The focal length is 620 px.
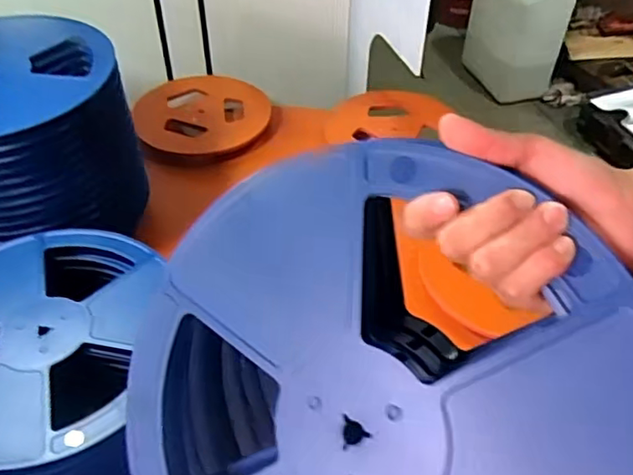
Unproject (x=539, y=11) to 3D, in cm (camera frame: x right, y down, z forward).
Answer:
(67.2, -68.2, 187.3)

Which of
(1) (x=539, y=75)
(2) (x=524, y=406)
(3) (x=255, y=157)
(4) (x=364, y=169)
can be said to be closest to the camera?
(2) (x=524, y=406)

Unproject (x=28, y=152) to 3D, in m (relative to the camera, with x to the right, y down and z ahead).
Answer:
(-0.358, -0.106, 0.773)

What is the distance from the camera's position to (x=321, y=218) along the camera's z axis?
14.48 inches

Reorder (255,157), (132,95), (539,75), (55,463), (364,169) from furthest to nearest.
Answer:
(539,75) → (132,95) → (255,157) → (55,463) → (364,169)

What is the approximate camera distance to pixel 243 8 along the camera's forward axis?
4.269ft

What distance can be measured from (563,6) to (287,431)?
188.2 centimetres

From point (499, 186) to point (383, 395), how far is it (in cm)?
12.9

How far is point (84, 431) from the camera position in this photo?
0.612 metres

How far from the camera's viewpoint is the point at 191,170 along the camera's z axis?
110.4 centimetres

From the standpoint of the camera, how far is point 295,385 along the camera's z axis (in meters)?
0.366

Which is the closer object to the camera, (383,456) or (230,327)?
(383,456)

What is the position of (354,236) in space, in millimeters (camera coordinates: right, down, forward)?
(22, -1, 361)

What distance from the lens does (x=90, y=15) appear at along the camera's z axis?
3.862 ft

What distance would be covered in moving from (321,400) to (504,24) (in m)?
1.834

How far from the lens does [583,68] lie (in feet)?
6.553

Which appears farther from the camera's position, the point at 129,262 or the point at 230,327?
the point at 129,262

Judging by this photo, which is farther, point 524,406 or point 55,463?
point 55,463

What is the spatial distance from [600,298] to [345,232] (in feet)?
0.457

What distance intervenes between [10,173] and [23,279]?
5.29 inches

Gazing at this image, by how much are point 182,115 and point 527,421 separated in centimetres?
98.9

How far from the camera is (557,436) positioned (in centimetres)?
30.5

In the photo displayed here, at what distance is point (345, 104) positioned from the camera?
1.228 metres
